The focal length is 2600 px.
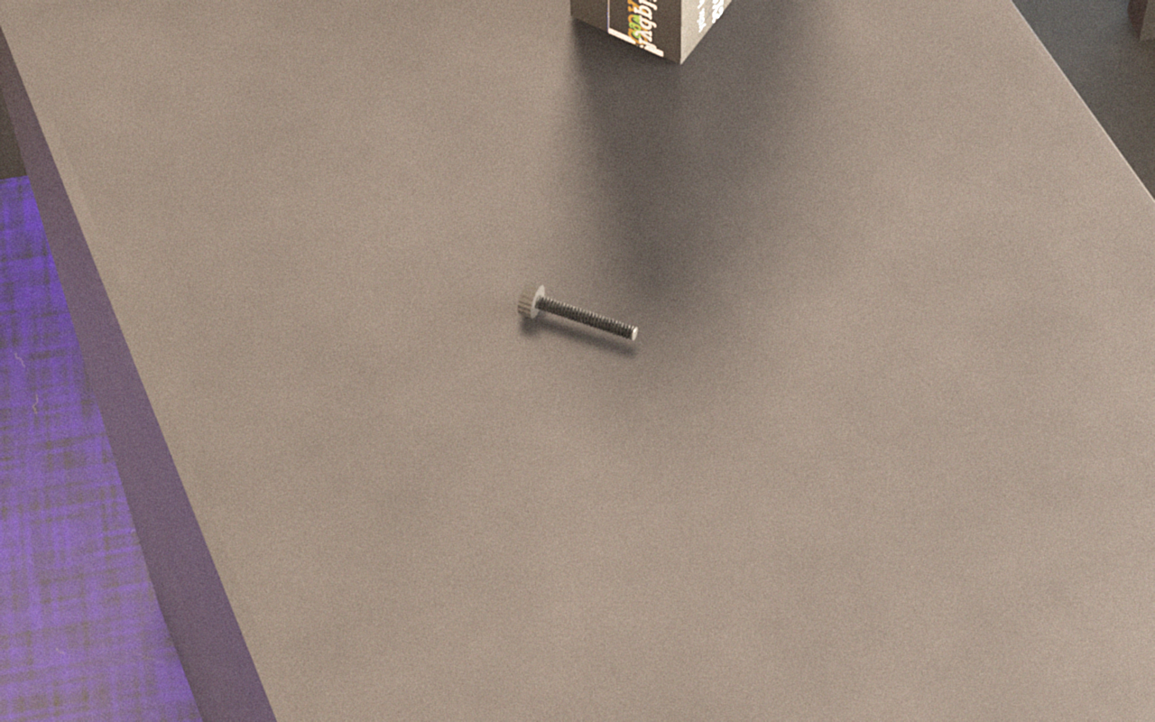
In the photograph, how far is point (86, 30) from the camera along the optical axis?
0.773 m

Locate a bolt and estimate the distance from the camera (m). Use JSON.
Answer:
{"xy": [538, 302], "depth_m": 0.703}

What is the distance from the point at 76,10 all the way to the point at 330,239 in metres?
0.120

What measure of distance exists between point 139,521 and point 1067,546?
525 millimetres

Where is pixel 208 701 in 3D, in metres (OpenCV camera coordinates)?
(-0.146, 0.135, 1.030)

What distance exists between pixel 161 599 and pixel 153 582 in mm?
28

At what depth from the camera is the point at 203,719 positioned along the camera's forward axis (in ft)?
3.838

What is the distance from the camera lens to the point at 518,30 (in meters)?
0.769

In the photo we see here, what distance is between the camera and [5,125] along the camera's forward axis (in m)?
1.346

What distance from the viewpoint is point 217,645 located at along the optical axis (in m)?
0.803

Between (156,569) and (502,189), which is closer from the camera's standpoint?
(502,189)

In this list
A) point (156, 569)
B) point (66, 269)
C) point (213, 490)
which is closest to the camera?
point (213, 490)

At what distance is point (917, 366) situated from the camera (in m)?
0.695

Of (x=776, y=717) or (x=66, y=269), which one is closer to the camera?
(x=776, y=717)

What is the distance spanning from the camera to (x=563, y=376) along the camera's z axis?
69.6 centimetres

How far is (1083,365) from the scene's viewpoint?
0.694m

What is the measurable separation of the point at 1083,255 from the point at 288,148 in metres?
0.226

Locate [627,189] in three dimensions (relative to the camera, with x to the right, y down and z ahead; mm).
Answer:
(14, -48, 733)
